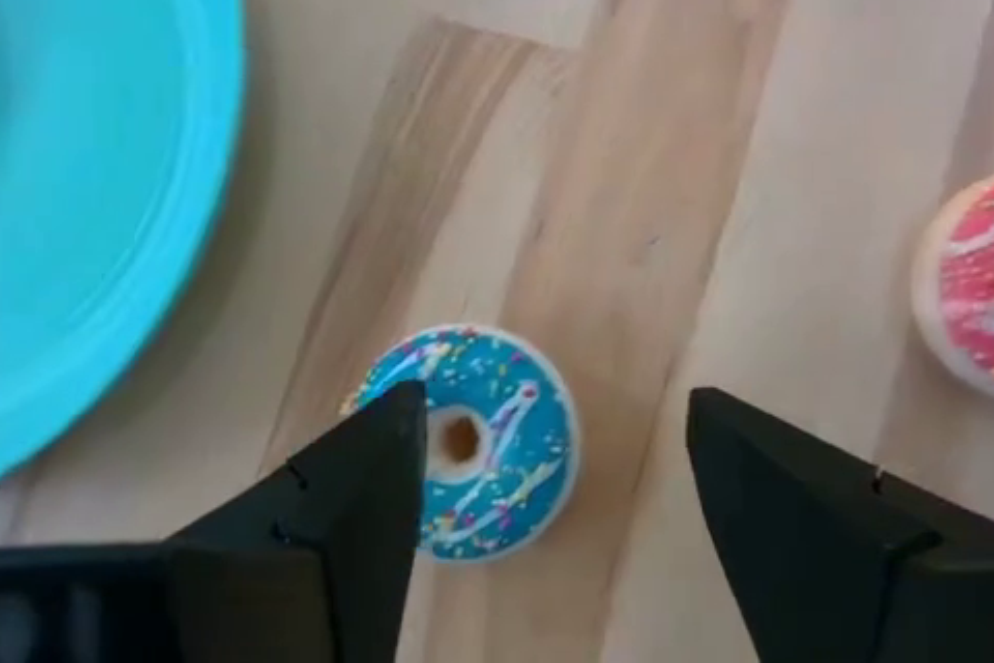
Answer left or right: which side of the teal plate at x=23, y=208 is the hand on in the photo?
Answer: right
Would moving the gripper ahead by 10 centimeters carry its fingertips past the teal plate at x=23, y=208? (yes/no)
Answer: yes
